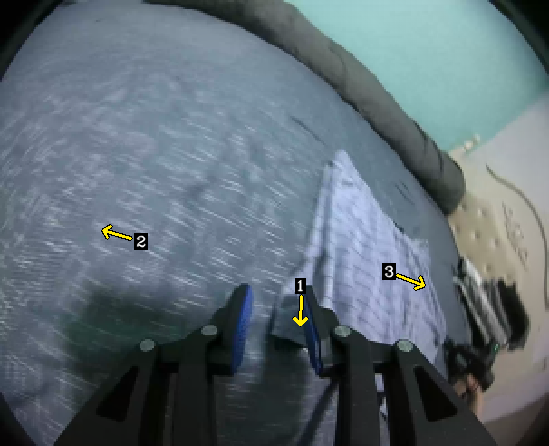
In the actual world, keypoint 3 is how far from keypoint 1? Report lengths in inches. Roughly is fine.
12

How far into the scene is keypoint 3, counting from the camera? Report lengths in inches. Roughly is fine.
12

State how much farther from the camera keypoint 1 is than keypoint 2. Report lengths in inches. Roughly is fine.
2

